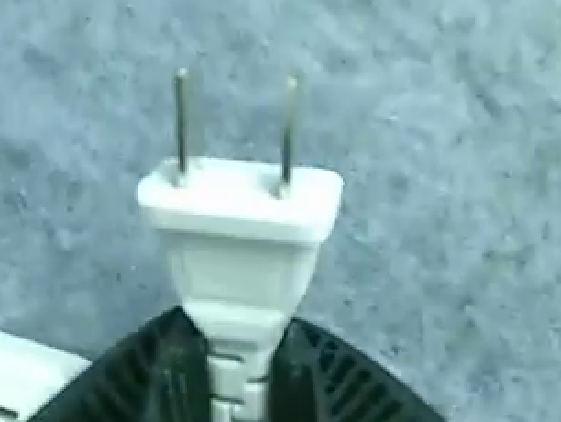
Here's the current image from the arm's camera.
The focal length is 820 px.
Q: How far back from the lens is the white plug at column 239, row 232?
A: About 11.5 cm.
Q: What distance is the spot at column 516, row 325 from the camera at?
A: About 15.6 cm.
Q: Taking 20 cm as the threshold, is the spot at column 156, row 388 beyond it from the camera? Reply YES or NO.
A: NO.
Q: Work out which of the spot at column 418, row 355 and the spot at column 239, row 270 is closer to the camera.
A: The spot at column 239, row 270.
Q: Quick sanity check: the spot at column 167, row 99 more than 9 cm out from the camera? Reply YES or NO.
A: YES.
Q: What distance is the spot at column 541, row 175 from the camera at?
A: About 15.8 cm.
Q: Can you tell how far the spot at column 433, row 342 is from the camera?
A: About 15.5 cm.
